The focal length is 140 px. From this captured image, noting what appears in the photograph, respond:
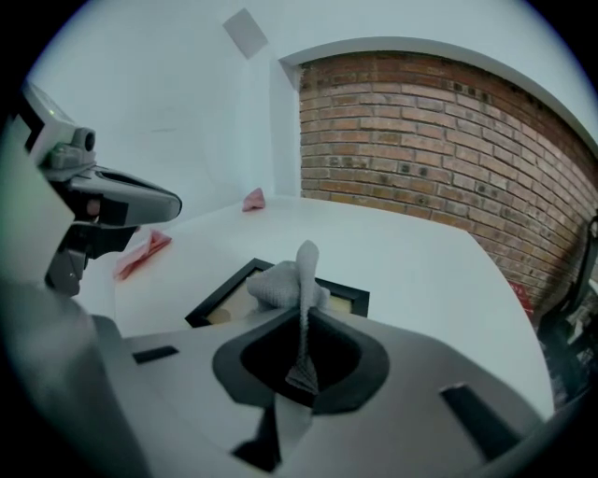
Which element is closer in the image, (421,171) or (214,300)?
(214,300)

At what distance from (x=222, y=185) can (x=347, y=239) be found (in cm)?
56.1

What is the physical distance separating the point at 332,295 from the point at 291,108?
0.813 meters

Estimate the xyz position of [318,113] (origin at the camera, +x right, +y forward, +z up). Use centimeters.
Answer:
(7.4, 54.5, 60.5)

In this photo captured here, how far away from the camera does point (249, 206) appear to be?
419 millimetres

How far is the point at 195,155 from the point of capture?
400 mm

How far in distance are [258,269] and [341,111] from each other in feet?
2.401

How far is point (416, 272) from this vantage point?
17.0 centimetres

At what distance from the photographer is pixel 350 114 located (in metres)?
0.484

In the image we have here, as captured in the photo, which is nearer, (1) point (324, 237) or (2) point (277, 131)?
(1) point (324, 237)

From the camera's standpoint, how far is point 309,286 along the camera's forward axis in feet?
0.358

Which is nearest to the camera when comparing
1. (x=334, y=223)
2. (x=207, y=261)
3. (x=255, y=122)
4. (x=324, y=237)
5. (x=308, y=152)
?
(x=207, y=261)

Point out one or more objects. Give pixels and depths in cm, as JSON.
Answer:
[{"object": "cloth", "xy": [283, 278], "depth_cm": 12.2}]

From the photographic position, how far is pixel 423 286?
146mm

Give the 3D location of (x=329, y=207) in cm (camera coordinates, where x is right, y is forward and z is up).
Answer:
(8.5, 43.8, 9.8)

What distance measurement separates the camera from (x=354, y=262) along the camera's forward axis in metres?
0.197

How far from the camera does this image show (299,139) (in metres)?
0.644
